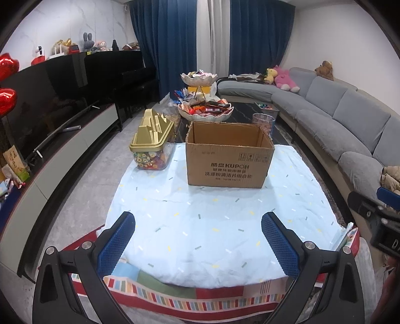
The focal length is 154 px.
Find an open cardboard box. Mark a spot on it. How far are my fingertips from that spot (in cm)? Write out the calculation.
Where the fingertips would meet: pixel (198, 209), depth ≈ 13.1 cm
Open cardboard box: pixel (228, 159), depth ≈ 39.4 cm
Ahead = object depth − fingertip depth = 39.4 − 13.1 = 26.3 cm
Right of the fingertips ≈ 8.1 cm
Down from the fingertips ≈ -6.0 cm
Straight-line distance = √(ahead² + right² + down²) = √(26.3² + 8.1² + (-6.0)²) = 28.2 cm
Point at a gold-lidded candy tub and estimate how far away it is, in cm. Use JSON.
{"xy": [151, 144], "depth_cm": 47.4}
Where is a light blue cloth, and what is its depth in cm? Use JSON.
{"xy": [212, 224], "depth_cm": 37.2}
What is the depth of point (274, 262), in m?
0.276
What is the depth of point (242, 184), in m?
0.449
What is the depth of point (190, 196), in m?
0.444
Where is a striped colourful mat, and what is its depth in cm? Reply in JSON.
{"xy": [195, 299], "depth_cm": 28.2}
